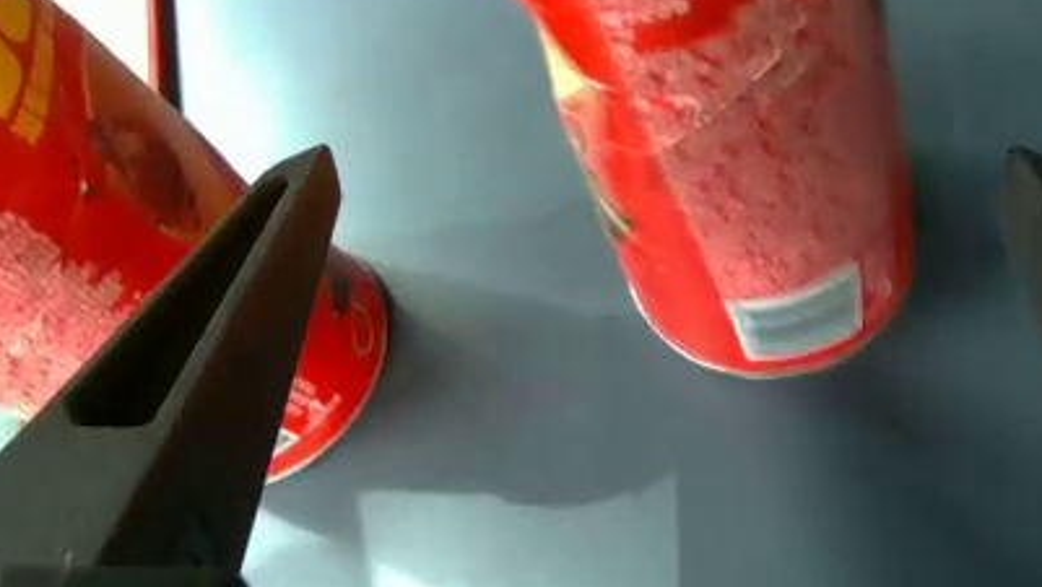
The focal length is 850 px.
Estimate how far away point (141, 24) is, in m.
0.317
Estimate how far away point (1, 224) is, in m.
0.123
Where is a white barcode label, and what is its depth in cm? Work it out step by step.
Position in the image: (793, 323)
Opposite edges: (740, 337), (861, 298)
Size in the image = sqrt((861 - 740)**2 + (337 - 298)**2) = 127 px
Real size ~ 2.4 cm
Distance from the camera = focal length * real size / size in the image = 850 * 2.4 / 127 = 16.1 cm
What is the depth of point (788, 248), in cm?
14.2
